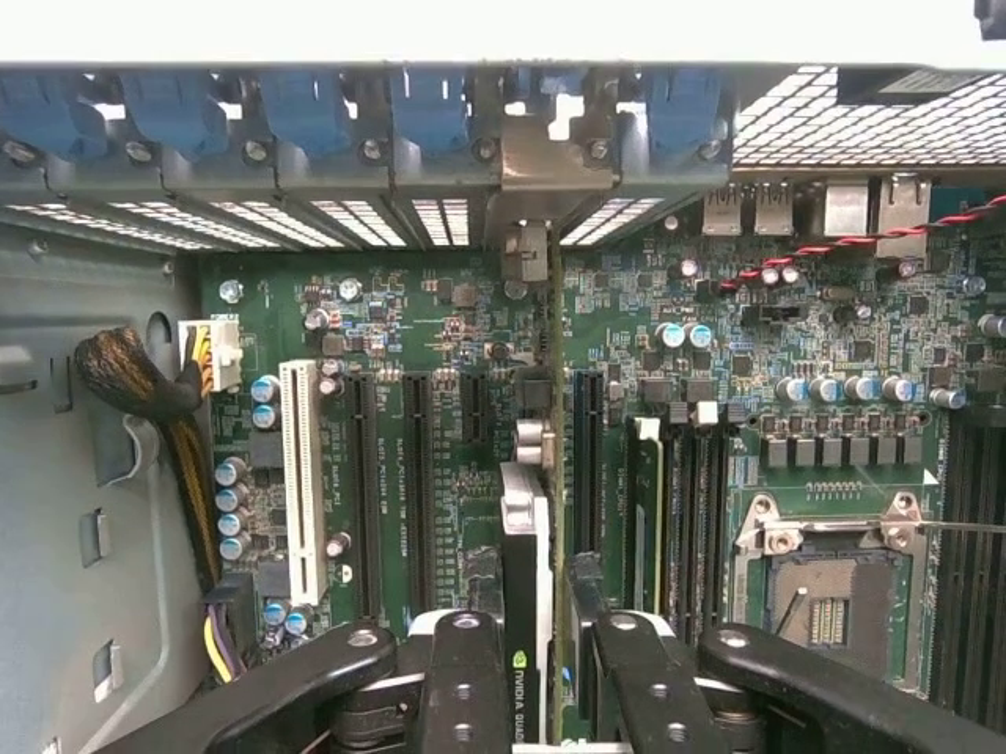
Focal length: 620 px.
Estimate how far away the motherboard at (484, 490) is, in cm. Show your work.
Real size ~ 27.2 cm
Opposite edges: (219, 508), (947, 460)
Apparent size = sqrt((947 - 219)**2 + (508 - 460)**2) = 730 px
Distance from the camera = focal length * real size / apparent size = 620 * 27.2 / 730 = 23.1 cm
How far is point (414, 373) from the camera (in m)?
0.22
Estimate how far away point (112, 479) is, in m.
0.17
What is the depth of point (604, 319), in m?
0.22
